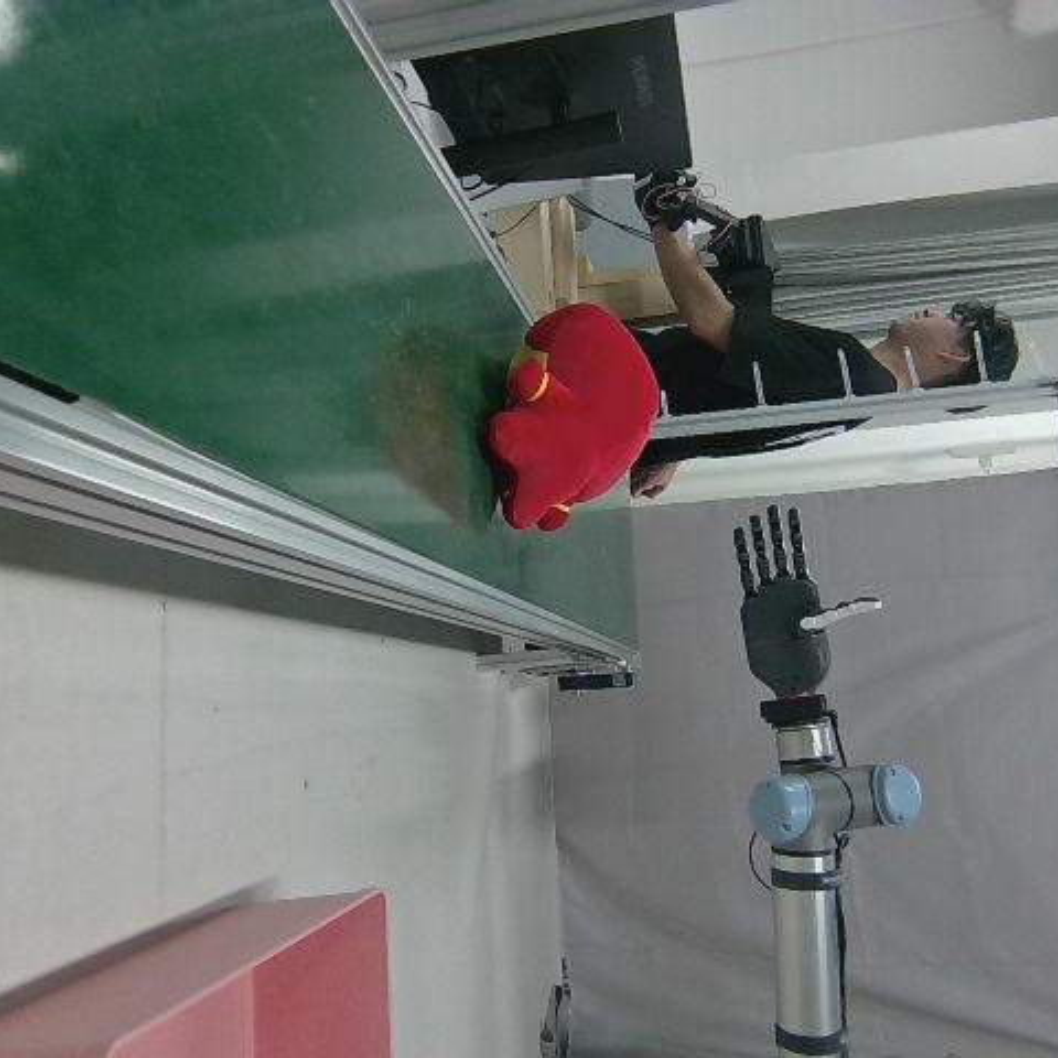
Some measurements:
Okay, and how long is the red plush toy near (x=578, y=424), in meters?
Around 0.173 meters long.

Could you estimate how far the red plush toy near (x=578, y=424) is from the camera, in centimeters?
Around 73.8 centimeters.

